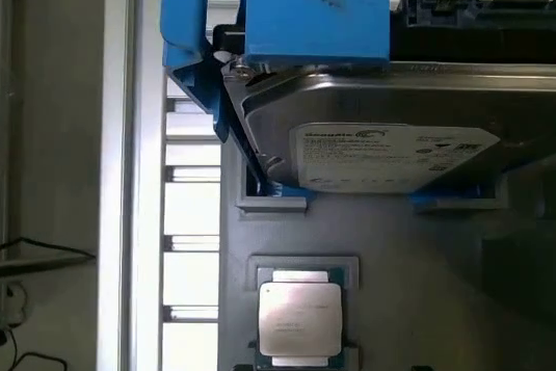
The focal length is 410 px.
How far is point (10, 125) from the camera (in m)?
0.972
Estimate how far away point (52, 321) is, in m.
1.027
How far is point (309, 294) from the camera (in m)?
0.206
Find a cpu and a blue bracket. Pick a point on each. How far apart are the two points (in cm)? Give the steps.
Cpu: at (300, 320), depth ≈ 20.5 cm
Blue bracket: at (319, 18), depth ≈ 7.1 cm
Difference across the image ≈ 8.6 cm
Depth difference = 20.5 − 7.1 = 13.4 cm
Total distance = √(difference across the image² + depth difference²) = √(8.6² + 13.4²) = 15.9 cm
